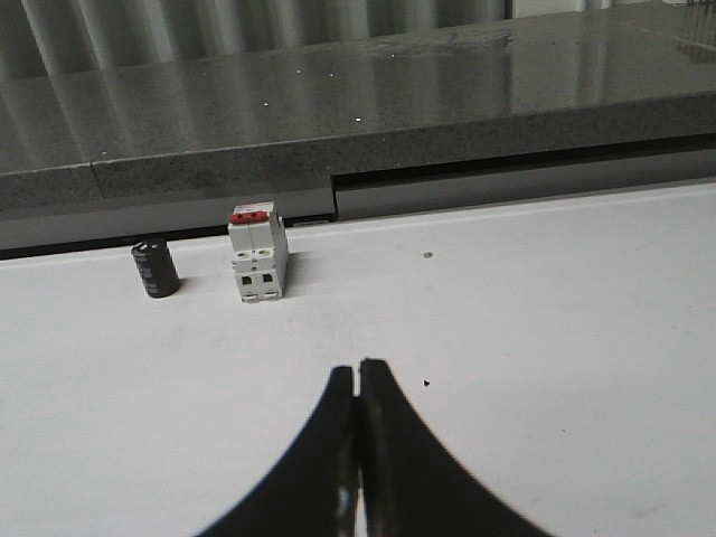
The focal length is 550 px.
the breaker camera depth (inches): 17.9
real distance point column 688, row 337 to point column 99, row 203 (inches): 21.0
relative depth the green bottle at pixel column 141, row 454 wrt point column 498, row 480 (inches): not in this picture
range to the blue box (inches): not in frame
